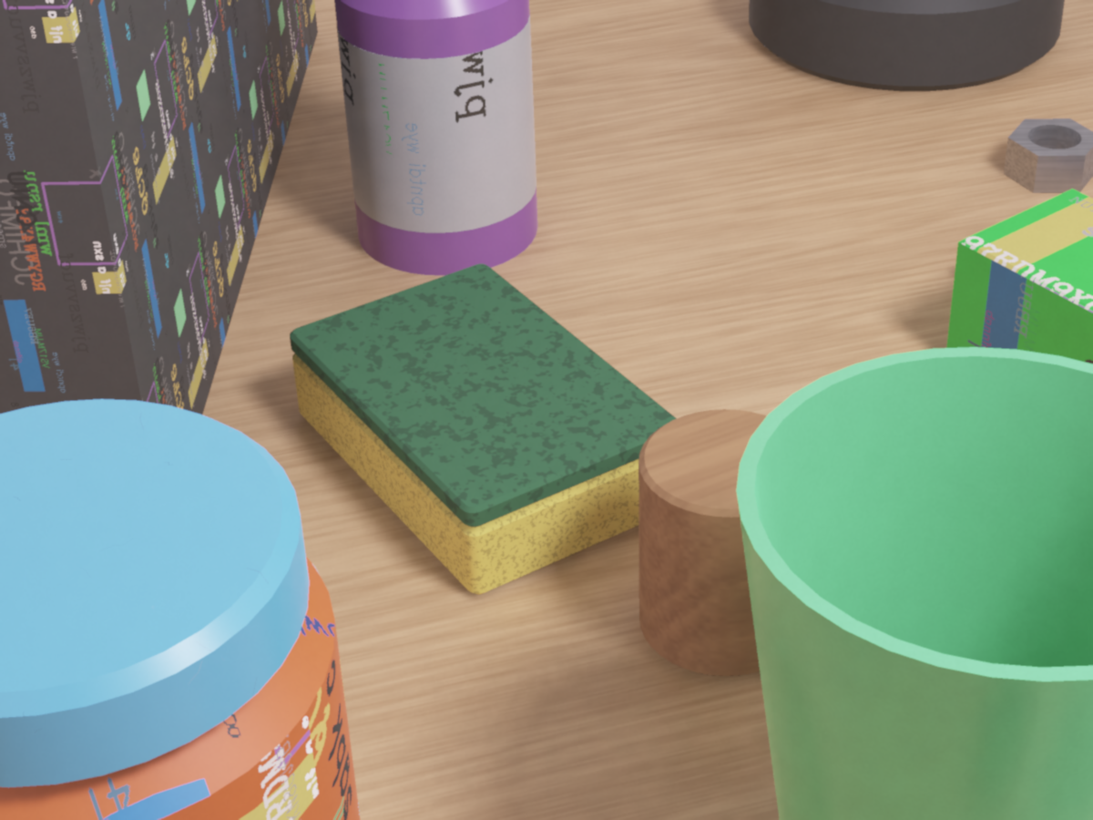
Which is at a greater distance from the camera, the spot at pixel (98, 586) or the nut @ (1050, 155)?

the nut @ (1050, 155)

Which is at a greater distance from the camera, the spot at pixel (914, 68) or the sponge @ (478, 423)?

the spot at pixel (914, 68)

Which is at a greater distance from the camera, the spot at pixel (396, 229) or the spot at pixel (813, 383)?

the spot at pixel (396, 229)

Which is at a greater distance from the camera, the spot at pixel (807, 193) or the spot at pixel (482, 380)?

the spot at pixel (807, 193)

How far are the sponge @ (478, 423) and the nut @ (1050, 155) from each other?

around 23.6 centimetres

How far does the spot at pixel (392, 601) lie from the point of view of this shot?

around 45.6 centimetres

